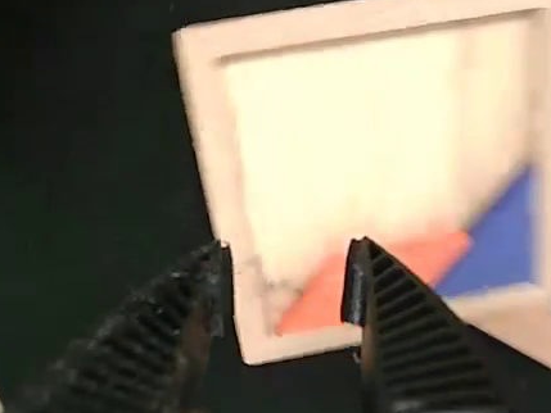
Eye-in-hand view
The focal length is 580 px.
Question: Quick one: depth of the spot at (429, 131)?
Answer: 0.199 m

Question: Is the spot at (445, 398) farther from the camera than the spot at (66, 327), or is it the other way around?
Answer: the spot at (66, 327)

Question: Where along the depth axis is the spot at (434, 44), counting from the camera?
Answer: 0.189 m

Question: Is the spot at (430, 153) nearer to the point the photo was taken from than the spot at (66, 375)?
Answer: no

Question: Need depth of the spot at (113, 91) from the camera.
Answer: 0.182 m

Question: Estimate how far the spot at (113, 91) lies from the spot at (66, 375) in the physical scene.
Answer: 0.111 m

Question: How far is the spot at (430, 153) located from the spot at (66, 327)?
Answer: 0.142 m

